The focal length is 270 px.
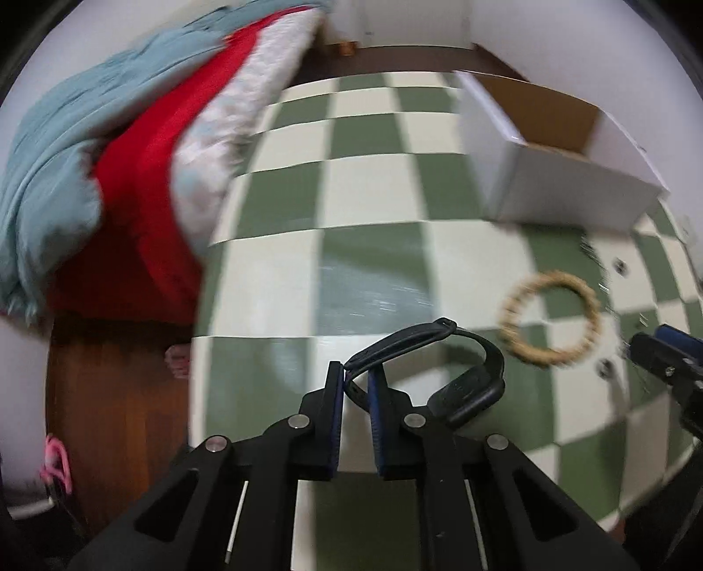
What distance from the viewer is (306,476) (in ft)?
0.206

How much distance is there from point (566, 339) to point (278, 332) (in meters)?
0.185

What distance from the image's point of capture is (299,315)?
0.537ft

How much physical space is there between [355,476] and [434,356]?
0.264 feet

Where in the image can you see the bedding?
(132,145)

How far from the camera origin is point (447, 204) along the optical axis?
0.181 metres

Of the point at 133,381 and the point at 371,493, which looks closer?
the point at 371,493

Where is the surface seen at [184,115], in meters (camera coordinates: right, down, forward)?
(-0.231, -0.249, 0.249)

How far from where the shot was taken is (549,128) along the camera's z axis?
0.176m

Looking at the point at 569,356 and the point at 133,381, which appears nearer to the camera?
the point at 569,356

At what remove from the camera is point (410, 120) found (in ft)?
0.752

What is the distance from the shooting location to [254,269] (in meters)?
0.182

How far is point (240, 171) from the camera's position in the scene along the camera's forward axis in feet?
0.755

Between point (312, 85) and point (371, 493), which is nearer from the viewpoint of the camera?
point (371, 493)

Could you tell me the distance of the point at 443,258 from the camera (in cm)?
16.6

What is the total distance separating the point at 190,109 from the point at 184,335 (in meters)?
0.589

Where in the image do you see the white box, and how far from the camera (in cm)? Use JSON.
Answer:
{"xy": [567, 193], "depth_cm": 12.8}

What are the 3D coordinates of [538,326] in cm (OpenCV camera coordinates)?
(11.6, 1.8, 14.0)

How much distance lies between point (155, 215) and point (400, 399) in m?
0.324
